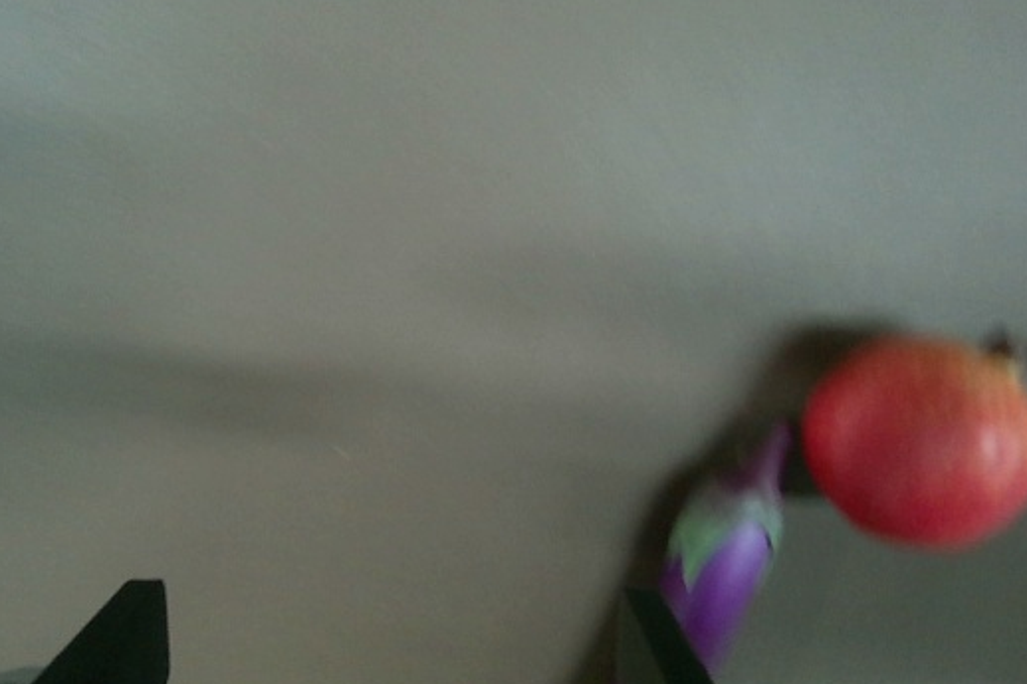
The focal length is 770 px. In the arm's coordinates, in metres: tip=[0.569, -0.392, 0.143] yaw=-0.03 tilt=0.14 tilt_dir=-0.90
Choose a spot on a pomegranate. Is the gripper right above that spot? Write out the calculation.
Pomegranate: pixel (928, 441)
Where the gripper would land: (383, 429)
Offset right in the picture ≈ 0.190 m
Offset up in the picture ≈ 0.004 m
Picture right, in the arm's axes = (cos(yaw), sin(yaw)) = (cos(-0.03), sin(-0.03)) = (1.000, -0.030)
Picture up, in the arm's axes = (-sin(yaw), cos(yaw)) = (0.030, 1.000)
Move = offset right * picture right + offset up * picture up = 0.190 * (1.000, -0.030) + 0.004 * (0.030, 1.000) = (0.190, -0.002) m
Target = tip + move = (0.569, -0.392) + (0.190, -0.002) = (0.759, -0.394) m
Distance to move = sqrt(0.190^2 + (-0.002)^2) = 0.190 m
Lined up (within 0.02 m)? 0.190 >= 0.02, so no
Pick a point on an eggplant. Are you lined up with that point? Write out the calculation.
Eggplant: pixel (726, 550)
Where the gripper would land: (383, 429)
Offset right in the picture ≈ 0.129 m
Offset up in the picture ≈ -0.045 m
Picture right, in the arm's axes = (cos(yaw), sin(yaw)) = (cos(-0.03), sin(-0.03)) = (1.000, -0.030)
Picture up, in the arm's axes = (-sin(yaw), cos(yaw)) = (0.030, 1.000)
Move = offset right * picture right + offset up * picture up = 0.129 * (1.000, -0.030) + (-0.045) * (0.030, 1.000) = (0.128, -0.049) m
Target = tip + move = (0.569, -0.392) + (0.128, -0.049) = (0.697, -0.441) m
Distance to move = sqrt(0.128^2 + (-0.049)^2) = 0.137 m
Lined up (within 0.02 m)? 0.137 >= 0.02, so no
